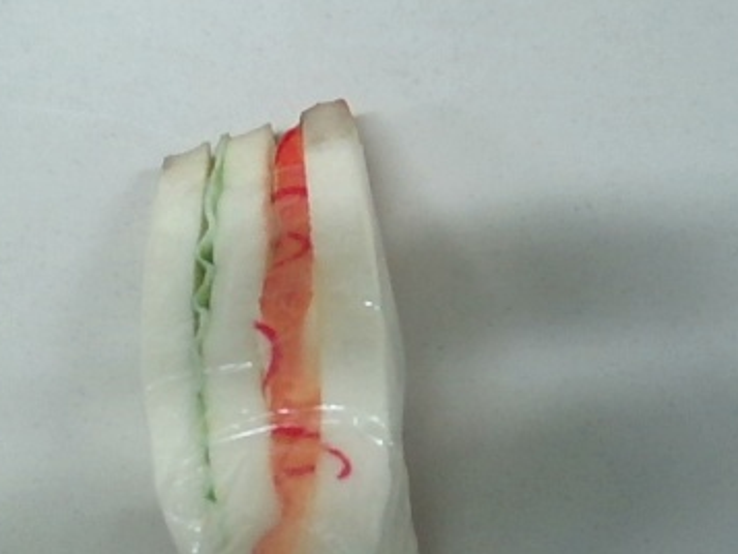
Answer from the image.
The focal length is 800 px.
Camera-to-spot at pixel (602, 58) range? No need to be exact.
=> 20cm.
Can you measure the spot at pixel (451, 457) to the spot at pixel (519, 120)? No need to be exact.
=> 9cm.
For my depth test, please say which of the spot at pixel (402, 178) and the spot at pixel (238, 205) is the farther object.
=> The spot at pixel (402, 178).
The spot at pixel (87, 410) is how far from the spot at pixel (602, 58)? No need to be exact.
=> 16cm.
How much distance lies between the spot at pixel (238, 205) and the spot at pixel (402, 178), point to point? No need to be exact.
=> 5cm.
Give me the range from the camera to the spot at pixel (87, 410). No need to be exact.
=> 21cm.
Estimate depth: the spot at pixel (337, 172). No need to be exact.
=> 18cm.
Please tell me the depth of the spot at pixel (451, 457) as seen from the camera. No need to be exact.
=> 22cm.
